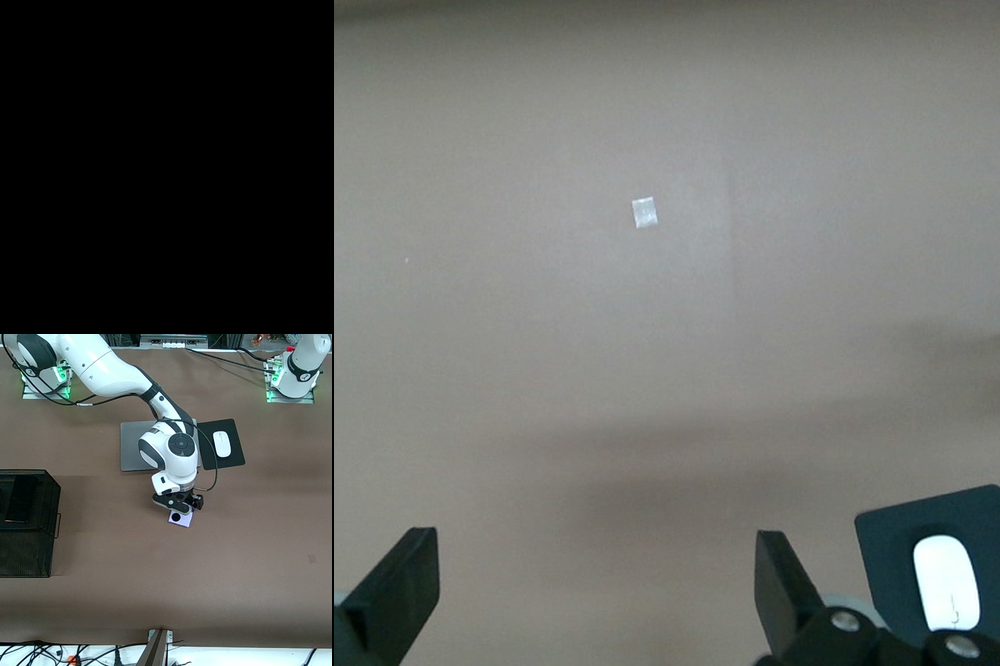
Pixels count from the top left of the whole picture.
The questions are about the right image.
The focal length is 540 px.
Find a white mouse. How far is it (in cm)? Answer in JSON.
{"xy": [944, 583], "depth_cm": 57.6}
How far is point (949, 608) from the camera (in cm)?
57.7
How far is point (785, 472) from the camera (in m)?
0.600
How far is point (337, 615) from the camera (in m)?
0.107
